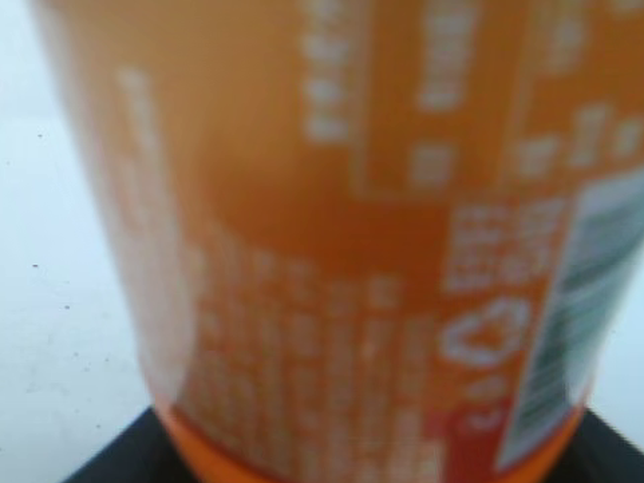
[request] What's the distance to the spot at pixel column 169, row 480 from the camera position?
[reply] Depth: 9.0cm.
[request] Based on this photo, what's the distance between the spot at pixel column 81, row 340 and the spot at pixel column 72, row 309?
[reply] I get 1.3cm.
[request] Depth of the spot at pixel column 72, row 309 from the viewer?
[reply] It's roughly 21.8cm from the lens.
[request] Tell me the distance from the viewpoint to the spot at pixel column 580, row 448.
[reply] 8.9cm or so.
[request] Depth to the spot at pixel column 64, row 404, please.
[reply] Estimated at 19.5cm.
[request] Depth reading at the spot at pixel column 42, row 440?
[reply] 18.7cm from the camera.
[request] How much distance separates the camera from the spot at pixel column 613, row 482?
[reply] I'd estimate 8.1cm.
